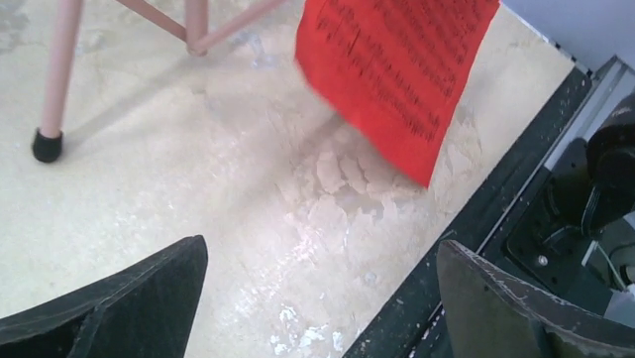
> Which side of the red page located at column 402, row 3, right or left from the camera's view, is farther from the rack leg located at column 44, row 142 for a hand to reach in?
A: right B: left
A
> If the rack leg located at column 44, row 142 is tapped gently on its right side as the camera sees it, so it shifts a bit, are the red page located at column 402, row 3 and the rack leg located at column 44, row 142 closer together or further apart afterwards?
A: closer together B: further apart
B
